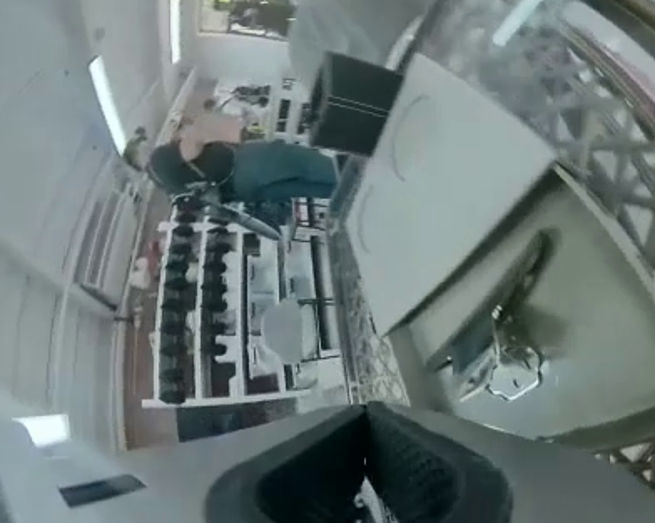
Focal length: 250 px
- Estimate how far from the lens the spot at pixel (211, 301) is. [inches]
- It's roughly 103.3 inches from the lens.
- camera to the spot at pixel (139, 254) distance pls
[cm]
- Its depth is about 319.0 centimeters.
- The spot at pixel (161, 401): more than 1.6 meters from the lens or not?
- yes
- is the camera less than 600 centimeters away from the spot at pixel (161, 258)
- yes
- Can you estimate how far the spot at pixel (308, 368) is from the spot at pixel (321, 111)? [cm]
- 259.2 centimeters
